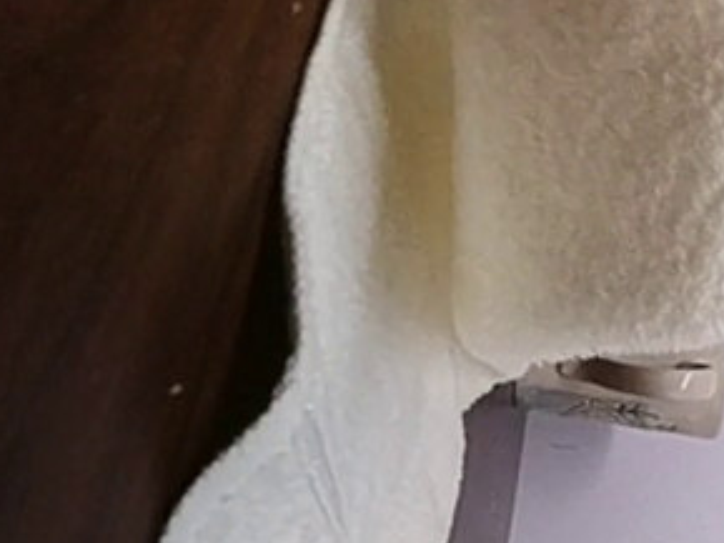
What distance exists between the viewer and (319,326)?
130 mm

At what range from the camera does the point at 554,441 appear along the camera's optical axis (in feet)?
2.187

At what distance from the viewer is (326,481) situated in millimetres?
135

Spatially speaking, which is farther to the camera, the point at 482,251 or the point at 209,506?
the point at 482,251

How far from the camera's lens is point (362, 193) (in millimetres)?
149

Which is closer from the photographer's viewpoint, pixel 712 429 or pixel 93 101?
pixel 93 101

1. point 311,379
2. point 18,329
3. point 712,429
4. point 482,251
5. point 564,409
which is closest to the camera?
point 18,329

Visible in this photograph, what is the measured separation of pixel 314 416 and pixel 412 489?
0.057m

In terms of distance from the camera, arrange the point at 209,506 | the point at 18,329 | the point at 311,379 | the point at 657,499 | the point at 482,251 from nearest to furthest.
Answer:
the point at 18,329, the point at 209,506, the point at 311,379, the point at 482,251, the point at 657,499

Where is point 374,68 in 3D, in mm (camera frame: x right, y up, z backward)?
(3, 37, -153)

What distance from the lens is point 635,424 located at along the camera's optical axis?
1.740 feet

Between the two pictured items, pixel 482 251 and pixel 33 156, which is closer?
pixel 33 156

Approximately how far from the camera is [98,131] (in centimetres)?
8.4

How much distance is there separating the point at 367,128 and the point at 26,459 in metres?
0.095

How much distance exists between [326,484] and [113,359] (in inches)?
2.26

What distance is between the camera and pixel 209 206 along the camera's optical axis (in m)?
0.109

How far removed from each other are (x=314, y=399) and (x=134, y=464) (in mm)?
42

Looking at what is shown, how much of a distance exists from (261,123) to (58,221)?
52 mm

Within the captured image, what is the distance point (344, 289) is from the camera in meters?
0.139

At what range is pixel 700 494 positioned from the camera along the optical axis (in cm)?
62.4

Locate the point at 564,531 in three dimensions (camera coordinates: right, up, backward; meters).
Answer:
(0.163, -0.196, -0.631)

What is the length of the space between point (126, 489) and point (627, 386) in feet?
1.413

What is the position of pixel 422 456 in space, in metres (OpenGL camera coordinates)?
(0.014, -0.041, -0.186)
